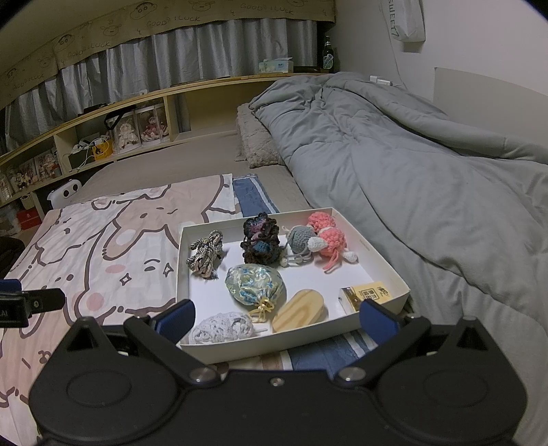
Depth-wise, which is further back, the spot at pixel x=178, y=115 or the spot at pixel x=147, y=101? spot at pixel x=178, y=115
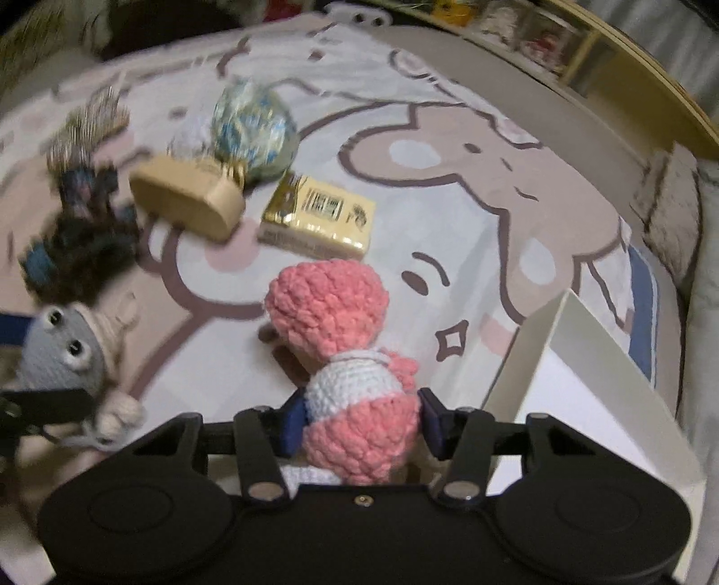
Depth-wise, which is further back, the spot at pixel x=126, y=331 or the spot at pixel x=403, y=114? spot at pixel x=403, y=114
